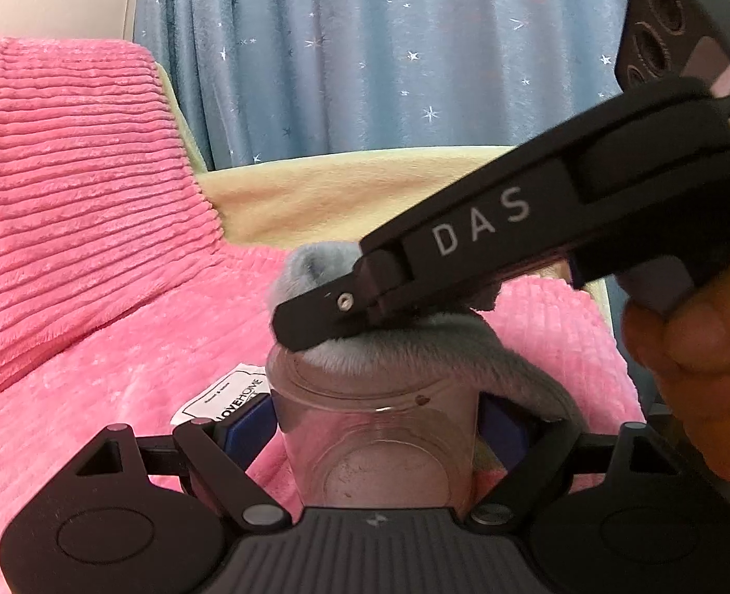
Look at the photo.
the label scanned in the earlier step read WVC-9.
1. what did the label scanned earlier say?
WVC-9
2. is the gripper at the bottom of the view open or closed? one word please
open
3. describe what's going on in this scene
a black gripper with blue pads has its fingers on either side of a clear container that has soft grey fabric on it. a hand comes in from the right by a black device with the letters das on it. behind that there's a pink ribbed blanket, some yellow fabric and a blue curtain with stars.
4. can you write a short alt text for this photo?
a gripper reaches around a clear plastic container with fuzzy grey fabric on top, with a black device marked das in front.
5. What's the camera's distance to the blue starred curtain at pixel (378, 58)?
~698 mm.
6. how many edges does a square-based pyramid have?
eight edges
